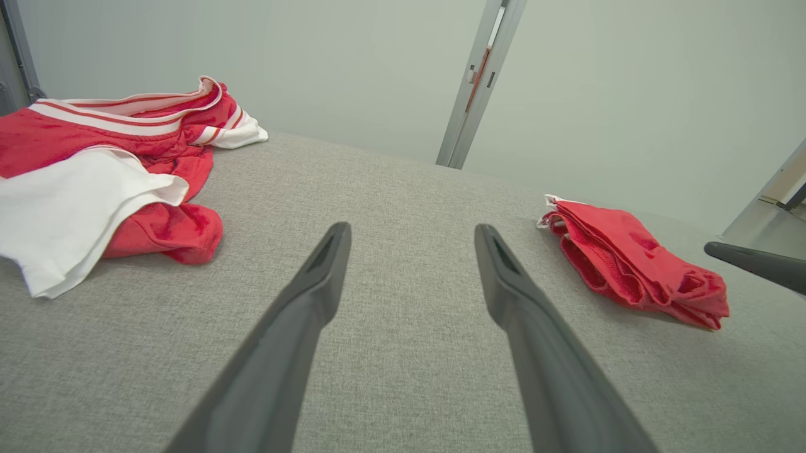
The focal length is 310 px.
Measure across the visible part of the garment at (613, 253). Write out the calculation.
Real size ~ 20.5 cm
Opposite edges: (552, 210), (720, 328)
Size in pixels = sqrt((720 - 552)**2 + (328 - 210)**2) = 205 px
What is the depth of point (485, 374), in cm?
20.8
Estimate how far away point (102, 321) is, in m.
0.18
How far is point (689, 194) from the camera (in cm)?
90.8
